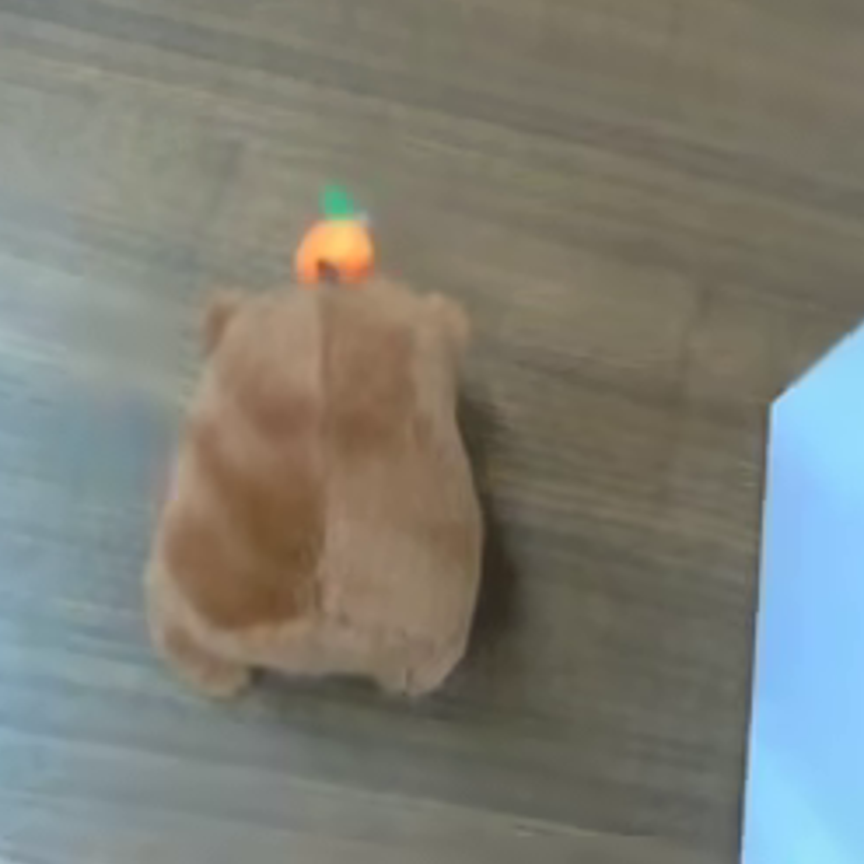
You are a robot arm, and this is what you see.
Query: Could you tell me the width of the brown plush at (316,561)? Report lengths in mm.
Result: It's about 69 millimetres across.
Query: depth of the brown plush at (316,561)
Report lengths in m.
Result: 0.248 metres, roughly.
